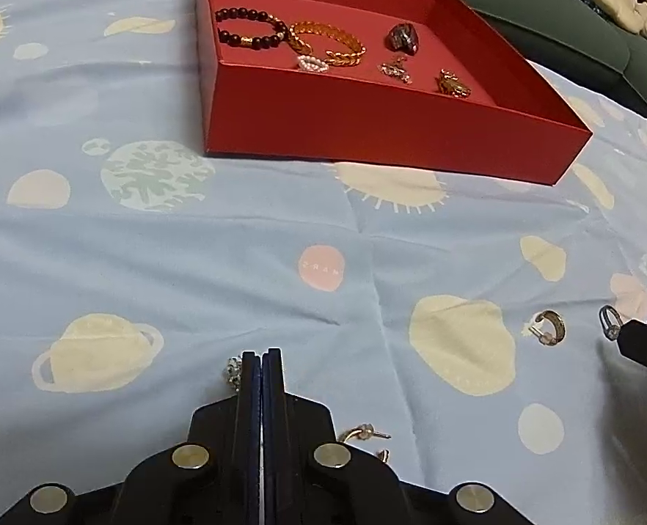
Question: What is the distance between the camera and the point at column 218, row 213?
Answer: 187 mm or so.

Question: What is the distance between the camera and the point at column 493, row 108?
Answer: 220 mm or so.

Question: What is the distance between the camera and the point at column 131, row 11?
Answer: 284 mm or so.

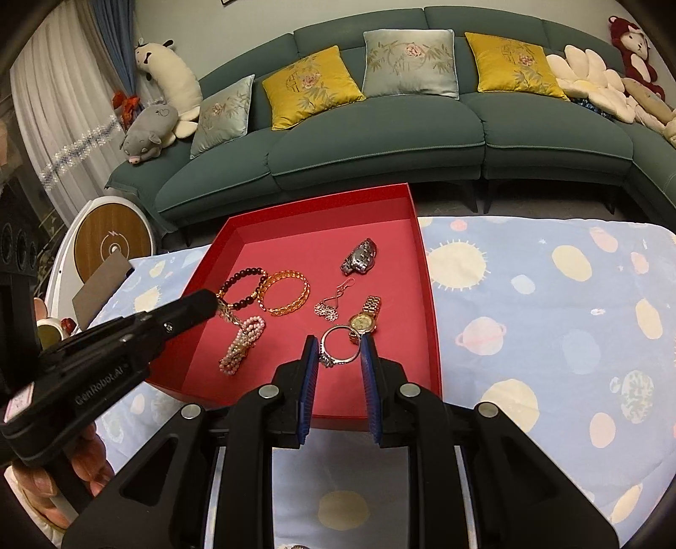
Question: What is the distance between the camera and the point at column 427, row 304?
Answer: 181 mm or so.

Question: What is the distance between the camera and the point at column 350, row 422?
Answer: 133 mm or so.

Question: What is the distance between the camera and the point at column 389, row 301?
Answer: 230 mm or so.

